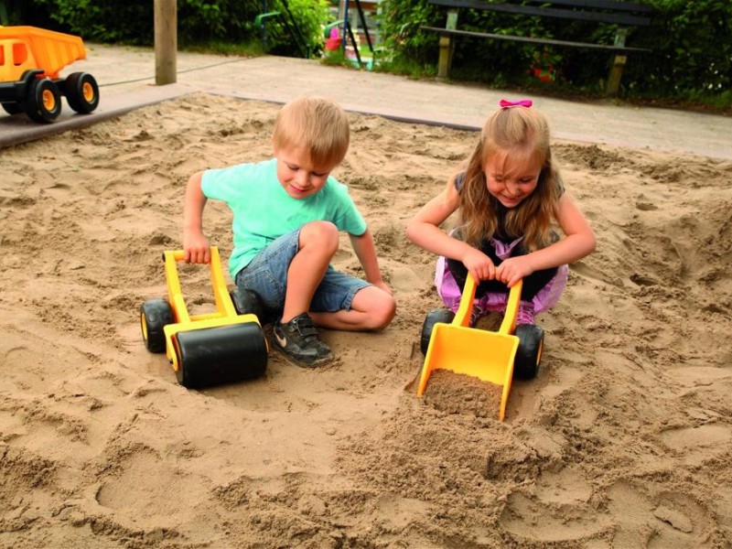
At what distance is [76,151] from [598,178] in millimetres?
2848

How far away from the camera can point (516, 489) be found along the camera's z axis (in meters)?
1.67

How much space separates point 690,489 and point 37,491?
1.47 m

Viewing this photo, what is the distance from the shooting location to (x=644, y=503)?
1.69m

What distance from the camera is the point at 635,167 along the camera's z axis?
4311mm

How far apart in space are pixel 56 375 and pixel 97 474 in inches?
19.0

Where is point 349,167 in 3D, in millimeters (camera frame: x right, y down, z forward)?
(-87, -578, 3961)

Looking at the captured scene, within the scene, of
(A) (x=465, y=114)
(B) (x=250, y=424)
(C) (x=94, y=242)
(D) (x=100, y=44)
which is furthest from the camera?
(D) (x=100, y=44)

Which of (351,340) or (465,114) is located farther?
(465,114)

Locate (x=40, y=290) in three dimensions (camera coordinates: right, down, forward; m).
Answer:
(-1.09, 0.05, 2.45)

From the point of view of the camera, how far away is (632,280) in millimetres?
3038

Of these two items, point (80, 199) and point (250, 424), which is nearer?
point (250, 424)

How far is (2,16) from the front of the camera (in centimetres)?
890

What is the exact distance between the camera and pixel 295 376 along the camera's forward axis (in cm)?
212

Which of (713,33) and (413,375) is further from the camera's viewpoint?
(713,33)

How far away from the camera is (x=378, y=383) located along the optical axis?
2103mm

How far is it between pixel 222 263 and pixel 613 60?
219 inches

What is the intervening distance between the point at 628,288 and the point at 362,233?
1186 mm

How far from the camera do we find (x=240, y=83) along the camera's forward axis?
242 inches

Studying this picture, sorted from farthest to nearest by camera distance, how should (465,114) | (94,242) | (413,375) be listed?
(465,114) > (94,242) > (413,375)

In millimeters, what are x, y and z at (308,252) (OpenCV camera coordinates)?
(-173, -68, 2207)

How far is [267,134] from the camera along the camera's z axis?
178 inches

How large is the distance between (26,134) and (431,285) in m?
2.44
